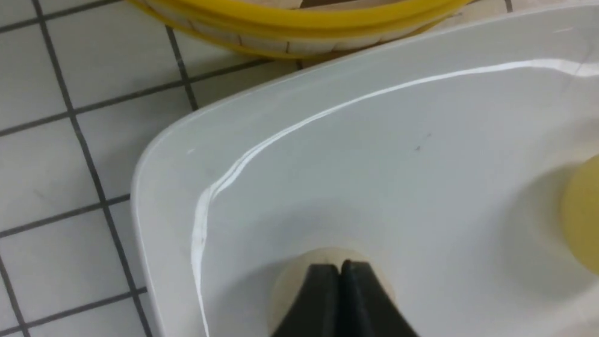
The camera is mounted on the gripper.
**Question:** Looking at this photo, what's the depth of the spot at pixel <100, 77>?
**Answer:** It's about 23.0 centimeters away.

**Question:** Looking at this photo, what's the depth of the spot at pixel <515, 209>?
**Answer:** It's about 24.0 centimeters away.

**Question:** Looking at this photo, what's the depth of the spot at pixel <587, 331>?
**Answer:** It's about 24.6 centimeters away.

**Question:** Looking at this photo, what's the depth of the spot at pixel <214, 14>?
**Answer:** It's about 17.1 centimeters away.

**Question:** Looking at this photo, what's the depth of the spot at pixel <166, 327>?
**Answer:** It's about 21.9 centimeters away.

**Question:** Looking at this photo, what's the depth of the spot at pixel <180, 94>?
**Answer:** It's about 23.2 centimeters away.

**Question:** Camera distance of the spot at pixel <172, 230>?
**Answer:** It's roughly 21.9 centimeters from the lens.

